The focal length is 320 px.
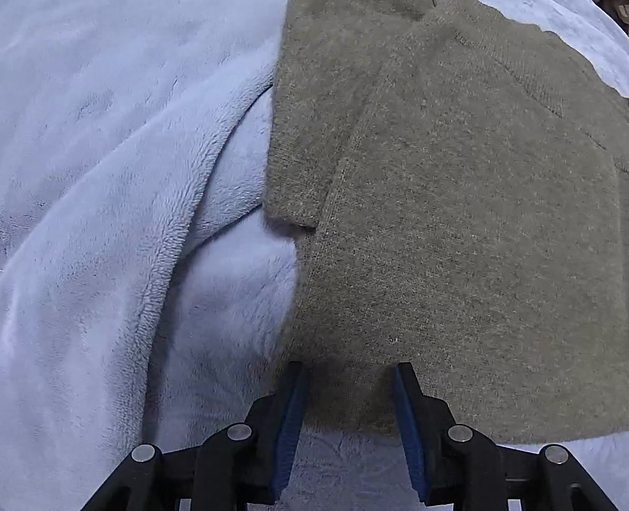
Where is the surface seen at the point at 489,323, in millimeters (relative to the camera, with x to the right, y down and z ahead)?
(74, 28, 120)

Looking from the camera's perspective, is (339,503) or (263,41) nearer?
(339,503)

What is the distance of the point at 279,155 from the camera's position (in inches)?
5.06

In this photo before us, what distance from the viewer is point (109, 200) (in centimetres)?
11.9

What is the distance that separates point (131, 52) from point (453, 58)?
0.186 metres

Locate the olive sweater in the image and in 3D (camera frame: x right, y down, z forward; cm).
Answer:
(492, 224), at (7.9, -1.5, 13.0)

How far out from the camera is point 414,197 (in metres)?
0.127

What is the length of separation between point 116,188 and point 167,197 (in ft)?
0.095

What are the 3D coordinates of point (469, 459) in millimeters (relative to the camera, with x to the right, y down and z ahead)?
(36, 47, 58)

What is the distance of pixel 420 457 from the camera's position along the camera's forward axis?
0.214 ft

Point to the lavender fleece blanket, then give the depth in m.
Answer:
[83, 193], 0.121 m

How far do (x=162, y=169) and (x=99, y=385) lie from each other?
0.302 feet

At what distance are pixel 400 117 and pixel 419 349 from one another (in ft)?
0.328

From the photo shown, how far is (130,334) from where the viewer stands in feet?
0.358

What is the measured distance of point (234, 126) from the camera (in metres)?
0.131

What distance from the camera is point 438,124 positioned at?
135 mm

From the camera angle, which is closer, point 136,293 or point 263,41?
point 136,293

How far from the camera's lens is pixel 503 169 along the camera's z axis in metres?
0.136
